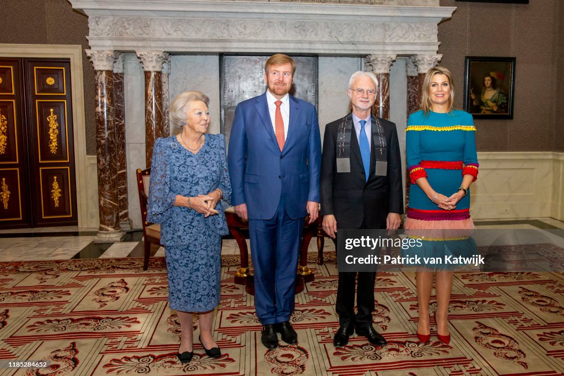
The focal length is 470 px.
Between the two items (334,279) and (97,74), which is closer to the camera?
(334,279)

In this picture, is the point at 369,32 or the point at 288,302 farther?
the point at 369,32

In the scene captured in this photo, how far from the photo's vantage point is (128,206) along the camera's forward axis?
23.9 ft

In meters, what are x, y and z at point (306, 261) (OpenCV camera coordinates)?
(0.24, 0.74, 4.73)

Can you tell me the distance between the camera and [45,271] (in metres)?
5.06

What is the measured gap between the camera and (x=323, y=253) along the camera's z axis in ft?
18.1

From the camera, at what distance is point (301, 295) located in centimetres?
429

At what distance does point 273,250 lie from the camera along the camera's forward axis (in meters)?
3.26

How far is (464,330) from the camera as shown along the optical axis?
345 cm

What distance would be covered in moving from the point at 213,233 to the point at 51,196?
544 cm

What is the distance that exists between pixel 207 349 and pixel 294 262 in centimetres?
80

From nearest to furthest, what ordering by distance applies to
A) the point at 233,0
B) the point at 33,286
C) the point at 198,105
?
the point at 198,105, the point at 33,286, the point at 233,0

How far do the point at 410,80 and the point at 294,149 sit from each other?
4.79 m

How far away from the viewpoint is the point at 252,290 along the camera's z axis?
428 cm

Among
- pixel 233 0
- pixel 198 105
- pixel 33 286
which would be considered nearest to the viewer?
pixel 198 105

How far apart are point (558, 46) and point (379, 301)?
6.02 m

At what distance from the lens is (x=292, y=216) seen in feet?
10.4

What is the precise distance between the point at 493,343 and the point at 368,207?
1.30 m

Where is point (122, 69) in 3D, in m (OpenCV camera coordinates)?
(-2.33, -1.74, 6.94)

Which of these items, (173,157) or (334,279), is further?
(334,279)

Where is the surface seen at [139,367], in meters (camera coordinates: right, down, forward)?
(-0.89, 1.12, 2.96)

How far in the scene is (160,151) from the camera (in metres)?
2.87

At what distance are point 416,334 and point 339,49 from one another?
4.53 meters
